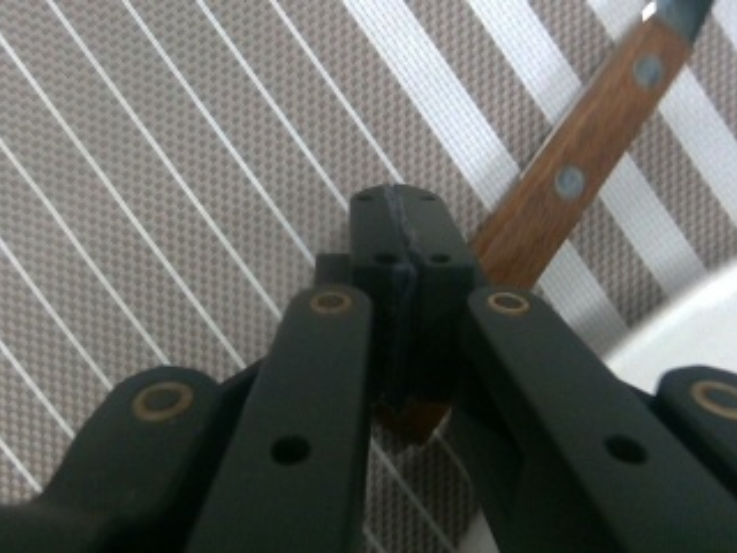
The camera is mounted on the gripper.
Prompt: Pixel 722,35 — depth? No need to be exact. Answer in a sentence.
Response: It's about 11 centimetres away.

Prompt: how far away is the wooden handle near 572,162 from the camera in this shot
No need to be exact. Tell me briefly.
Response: 9 centimetres.

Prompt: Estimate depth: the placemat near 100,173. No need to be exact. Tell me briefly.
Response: 10 centimetres, roughly.

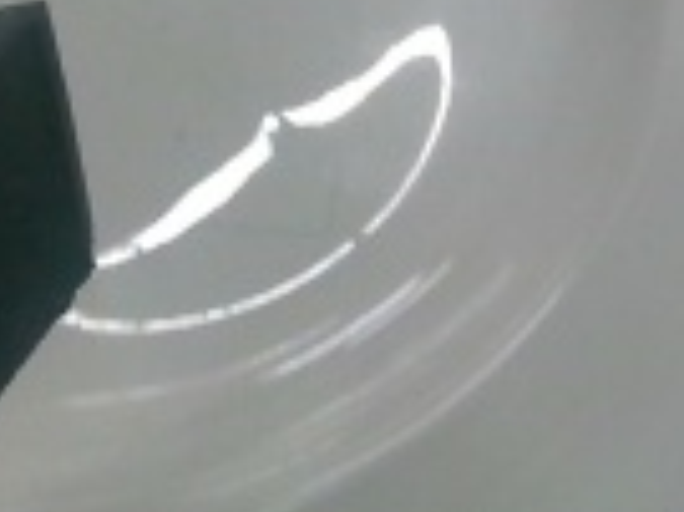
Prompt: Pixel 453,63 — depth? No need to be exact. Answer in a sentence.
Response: It's about 17 centimetres away.

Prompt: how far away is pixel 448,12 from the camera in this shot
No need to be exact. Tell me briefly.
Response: 17 centimetres.

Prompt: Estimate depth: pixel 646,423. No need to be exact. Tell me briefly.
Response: 12 centimetres, roughly.

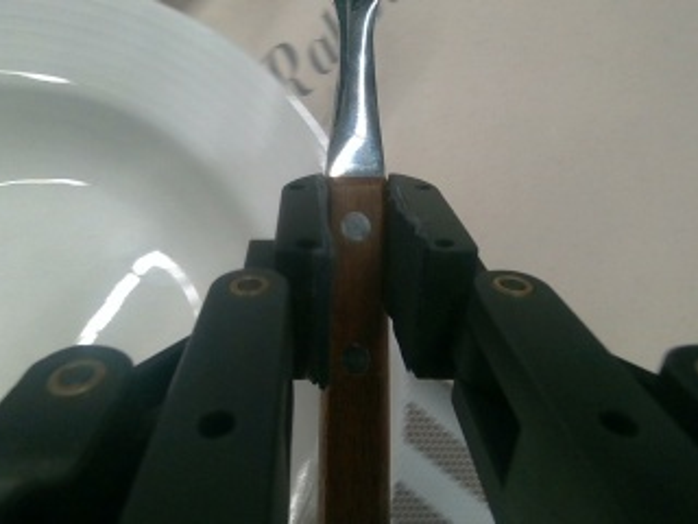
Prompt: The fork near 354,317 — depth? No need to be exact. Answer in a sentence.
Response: It's about 10 centimetres away.

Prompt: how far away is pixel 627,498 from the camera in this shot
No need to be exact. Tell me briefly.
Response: 5 centimetres.

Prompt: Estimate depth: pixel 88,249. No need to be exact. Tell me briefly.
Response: 14 centimetres, roughly.

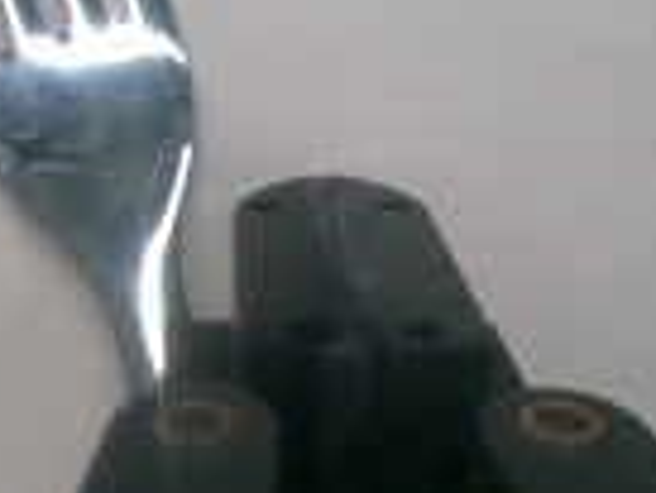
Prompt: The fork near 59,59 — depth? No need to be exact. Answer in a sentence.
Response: It's about 11 centimetres away.

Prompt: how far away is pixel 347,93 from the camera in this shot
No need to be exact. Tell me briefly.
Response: 12 centimetres.

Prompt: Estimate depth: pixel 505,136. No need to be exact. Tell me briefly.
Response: 12 centimetres, roughly.

